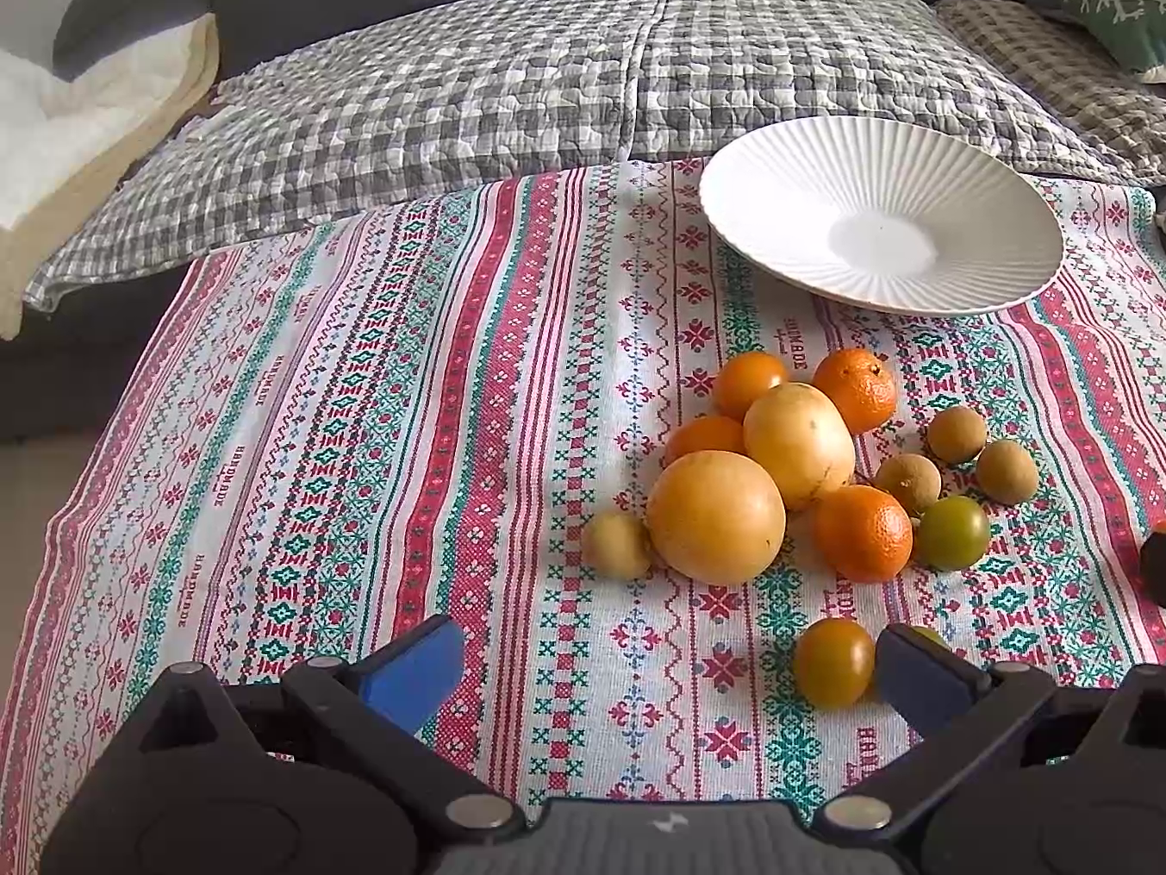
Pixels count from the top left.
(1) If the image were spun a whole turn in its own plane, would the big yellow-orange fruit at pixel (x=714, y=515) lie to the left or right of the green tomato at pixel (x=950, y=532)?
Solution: Left
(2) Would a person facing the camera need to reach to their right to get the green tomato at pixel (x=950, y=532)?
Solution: No
